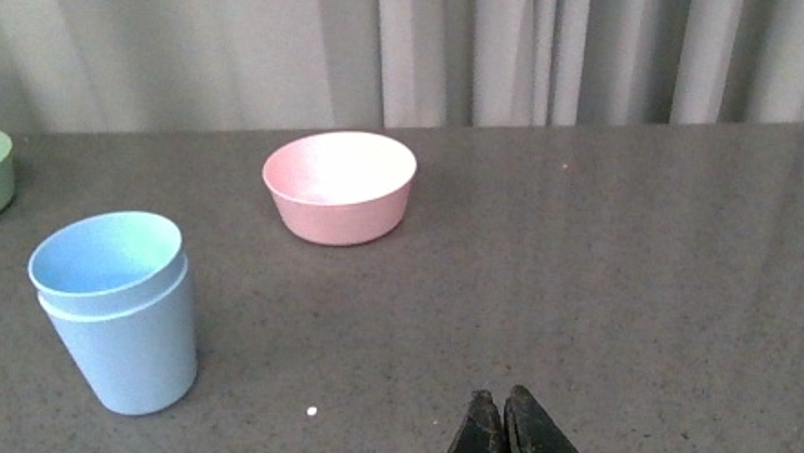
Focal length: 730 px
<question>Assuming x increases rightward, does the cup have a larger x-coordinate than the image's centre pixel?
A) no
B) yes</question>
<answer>A</answer>
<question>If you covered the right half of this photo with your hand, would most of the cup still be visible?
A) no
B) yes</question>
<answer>B</answer>
